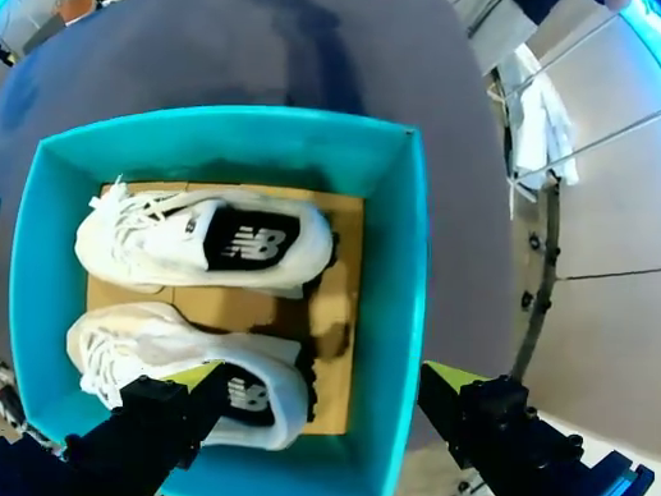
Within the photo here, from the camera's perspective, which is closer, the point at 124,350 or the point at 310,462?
the point at 124,350

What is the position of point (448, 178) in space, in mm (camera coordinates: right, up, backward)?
(161, 97, -339)

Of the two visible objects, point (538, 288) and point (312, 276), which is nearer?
point (312, 276)

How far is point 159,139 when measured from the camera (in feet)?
0.614

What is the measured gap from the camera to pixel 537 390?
0.878 m

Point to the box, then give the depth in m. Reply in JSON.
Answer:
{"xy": [403, 270], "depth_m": 0.186}

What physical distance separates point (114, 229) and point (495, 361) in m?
0.491

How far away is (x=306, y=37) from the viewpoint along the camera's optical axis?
0.349 m

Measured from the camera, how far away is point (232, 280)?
192mm

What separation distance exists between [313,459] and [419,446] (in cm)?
17.1

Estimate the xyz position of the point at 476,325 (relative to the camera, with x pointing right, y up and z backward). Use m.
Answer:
(0.198, -0.102, -0.317)

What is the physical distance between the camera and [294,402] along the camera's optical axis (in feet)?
0.580

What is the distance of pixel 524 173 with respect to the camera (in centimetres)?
117.0

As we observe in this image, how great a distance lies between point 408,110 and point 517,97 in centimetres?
157.3

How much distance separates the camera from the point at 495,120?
37.7cm

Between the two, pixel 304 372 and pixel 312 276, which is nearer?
pixel 312 276

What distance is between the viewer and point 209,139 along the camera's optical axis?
19.7 cm

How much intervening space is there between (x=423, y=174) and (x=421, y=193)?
0.015 meters
